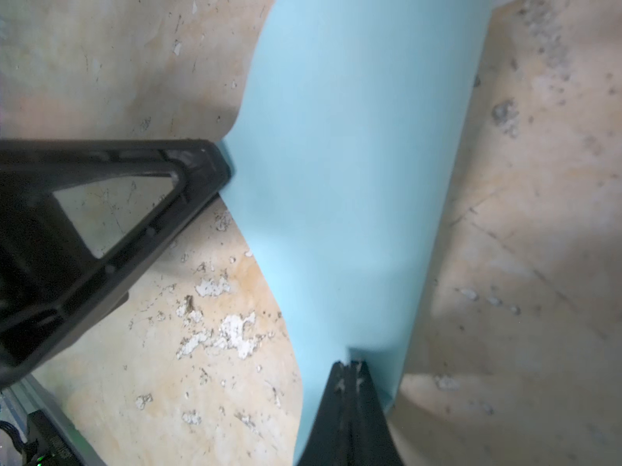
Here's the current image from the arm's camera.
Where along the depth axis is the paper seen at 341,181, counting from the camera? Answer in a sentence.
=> From the lens, the paper seen at 341,181 is about 8.8 centimeters away.
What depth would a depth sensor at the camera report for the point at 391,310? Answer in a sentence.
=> From the viewpoint of this photo, the point at 391,310 is 8.7 centimeters away.
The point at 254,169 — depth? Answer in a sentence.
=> Seen from the camera, the point at 254,169 lies at a depth of 11.6 centimeters.
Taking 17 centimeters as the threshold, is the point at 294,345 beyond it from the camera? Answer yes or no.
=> No
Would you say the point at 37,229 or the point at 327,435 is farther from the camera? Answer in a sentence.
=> Given the point at 37,229 and the point at 327,435, the farther one from the lens is the point at 37,229.
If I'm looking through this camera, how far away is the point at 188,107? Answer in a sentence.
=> Relative to the camera, the point at 188,107 sits at a depth of 15.3 centimeters.
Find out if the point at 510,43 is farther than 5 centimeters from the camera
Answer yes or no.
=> Yes
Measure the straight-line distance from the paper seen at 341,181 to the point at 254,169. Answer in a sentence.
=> A straight line from the paper seen at 341,181 to the point at 254,169 would be 4.5 centimeters long.
